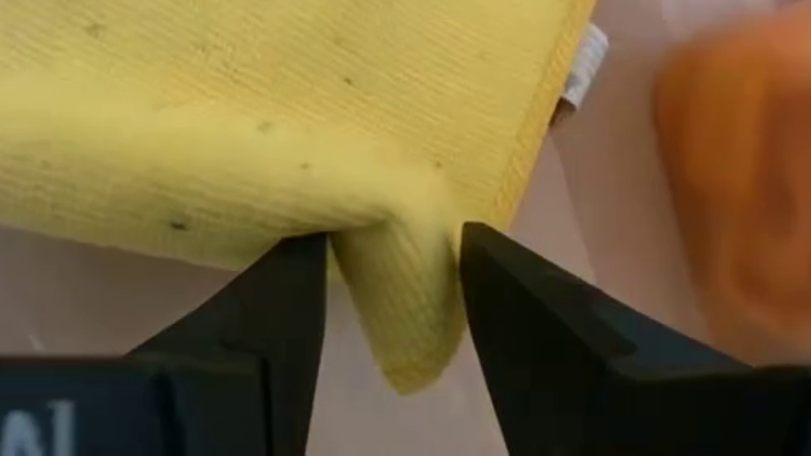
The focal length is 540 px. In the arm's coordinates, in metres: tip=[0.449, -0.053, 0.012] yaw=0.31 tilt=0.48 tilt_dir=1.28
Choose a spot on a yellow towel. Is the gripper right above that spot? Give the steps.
Yellow towel: at (397, 233)
Where the gripper would land: (396, 250)
Offset right in the picture ≈ -0.004 m
Offset up in the picture ≈ 0.004 m
Picture right, in the arm's axes = (cos(yaw), sin(yaw)) = (cos(0.31), sin(0.31)) = (0.952, 0.305)
Picture up, in the arm's axes = (-sin(yaw), cos(yaw)) = (-0.305, 0.952)
Move = offset right × picture right + offset up × picture up = -0.004 × (0.952, 0.305) + 0.004 × (-0.305, 0.952) = (-0.005, 0.003) m
New position = tip + move = (0.449, -0.053) + (-0.005, 0.003) = (0.444, -0.050) m
Distance to move = √((-0.005)² + 0.003²) = 0.006 m
Lined up (within 0.02 m)? 0.006 < 0.02, so yes
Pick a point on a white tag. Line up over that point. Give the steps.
White tag: at (582, 68)
Where the gripper would land: (396, 250)
Offset right in the picture ≈ 0.057 m
Offset up in the picture ≈ 0.044 m
Picture right, in the arm's axes = (cos(yaw), sin(yaw)) = (cos(0.31), sin(0.31)) = (0.952, 0.305)
Picture up, in the arm's axes = (-sin(yaw), cos(yaw)) = (-0.305, 0.952)
Move = offset right × picture right + offset up × picture up = 0.057 × (0.952, 0.305) + 0.044 × (-0.305, 0.952) = (0.041, 0.059) m
New position = tip + move = (0.449, -0.053) + (0.041, 0.059) = (0.490, 0.006) m
Distance to move = √(0.041² + 0.059²) = 0.072 m
Lined up before moving (within 0.02 m)? 0.072 ≥ 0.02, so no
